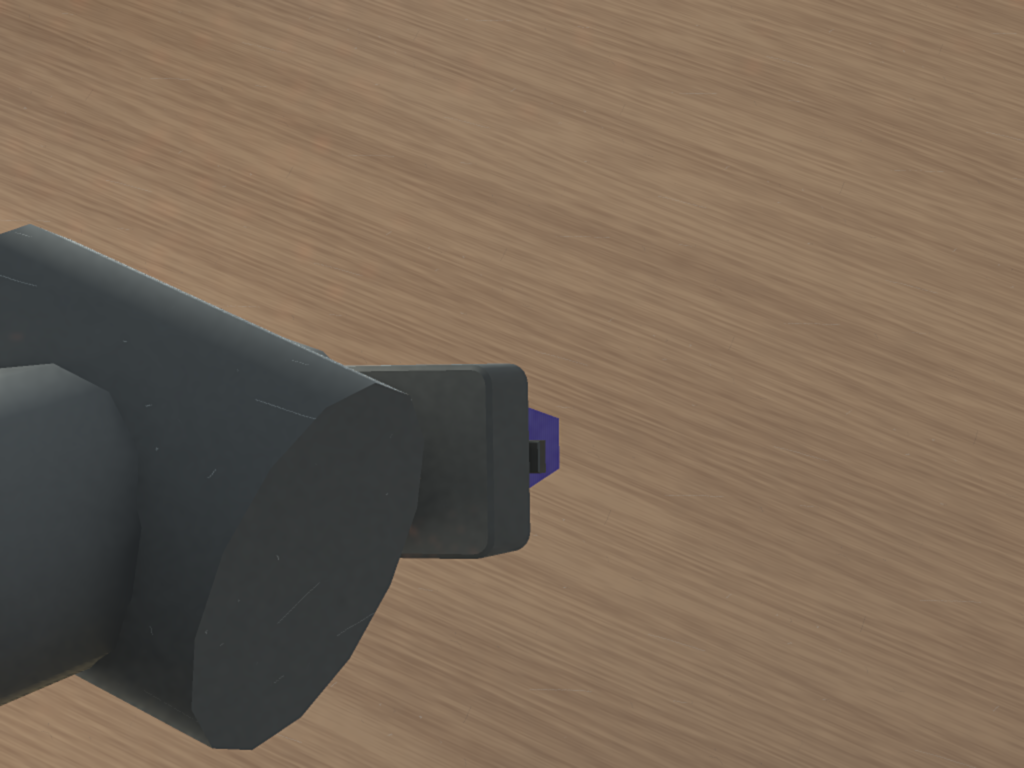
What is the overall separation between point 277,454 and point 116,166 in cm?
196.0

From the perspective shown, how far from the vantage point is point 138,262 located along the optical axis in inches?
96.85

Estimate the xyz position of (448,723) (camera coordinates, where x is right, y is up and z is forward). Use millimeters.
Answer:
(-50, -265, 2099)

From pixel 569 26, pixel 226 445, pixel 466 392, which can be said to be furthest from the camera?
pixel 569 26

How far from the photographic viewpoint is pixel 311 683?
27.44 inches

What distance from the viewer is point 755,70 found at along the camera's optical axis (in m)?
2.64

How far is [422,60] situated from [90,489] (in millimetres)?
2062

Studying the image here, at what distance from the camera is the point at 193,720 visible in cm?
64.8

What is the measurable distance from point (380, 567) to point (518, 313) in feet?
5.60

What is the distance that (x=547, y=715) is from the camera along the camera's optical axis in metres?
2.10

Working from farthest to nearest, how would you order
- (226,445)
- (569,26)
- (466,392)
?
(569,26)
(466,392)
(226,445)

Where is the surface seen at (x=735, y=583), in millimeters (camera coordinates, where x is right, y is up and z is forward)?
(183, -163, 2193)

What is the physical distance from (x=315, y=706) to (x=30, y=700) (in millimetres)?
225

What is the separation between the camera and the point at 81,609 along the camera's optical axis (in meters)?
0.62

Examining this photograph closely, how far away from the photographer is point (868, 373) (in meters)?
2.35

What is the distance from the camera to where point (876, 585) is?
7.187 ft

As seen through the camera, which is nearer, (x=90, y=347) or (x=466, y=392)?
(x=90, y=347)

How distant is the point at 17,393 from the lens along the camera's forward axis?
2.072 feet

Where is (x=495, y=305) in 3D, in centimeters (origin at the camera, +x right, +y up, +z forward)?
(-1.5, 7.1, 241.8)

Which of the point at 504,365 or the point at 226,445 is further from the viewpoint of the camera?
the point at 504,365
